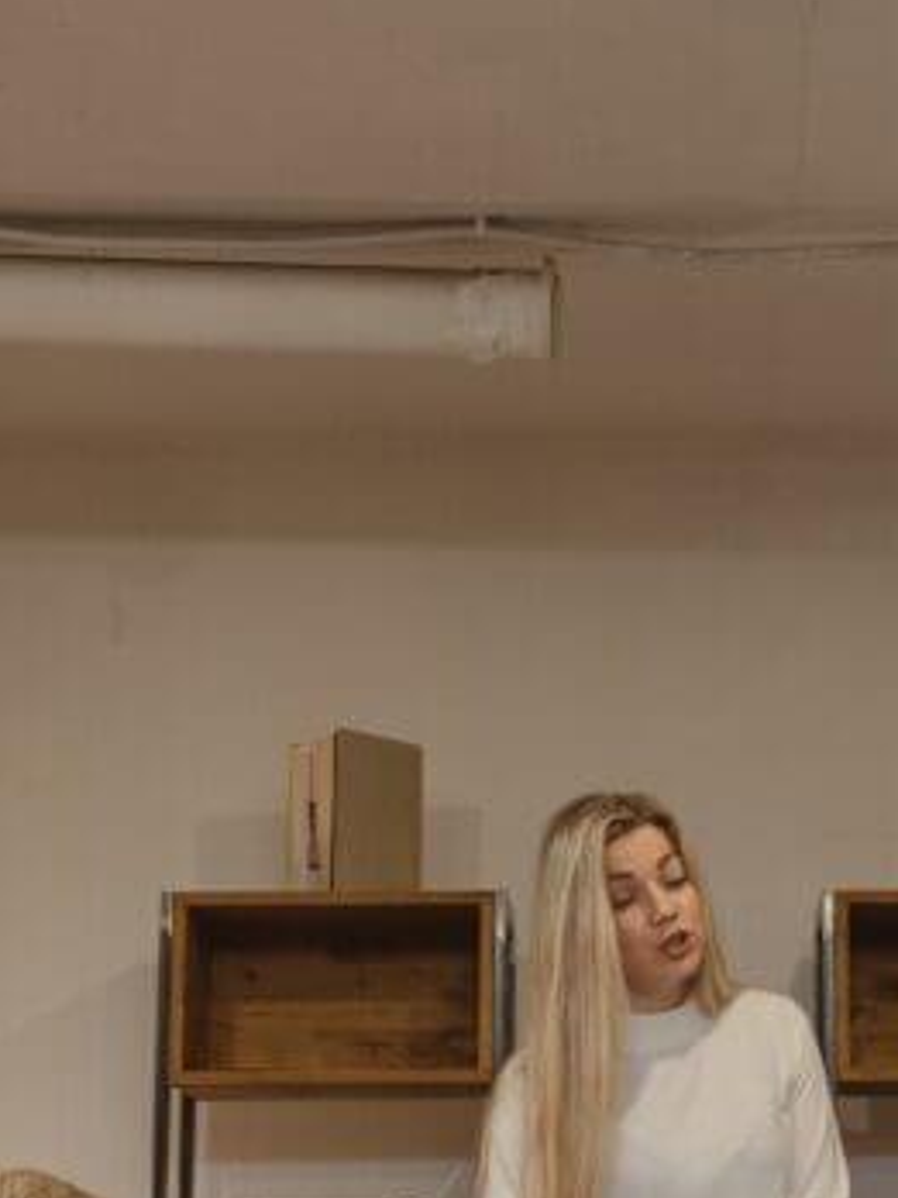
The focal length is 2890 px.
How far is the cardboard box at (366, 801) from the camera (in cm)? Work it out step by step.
Endpoints: (351, 728), (351, 895)
Actual span ≈ 29.4 cm
Span in pixels = 895 - 728 = 167 px
Depth = focal length * actual span / span in pixels = 2890 * 29.4 / 167 = 508.8 cm
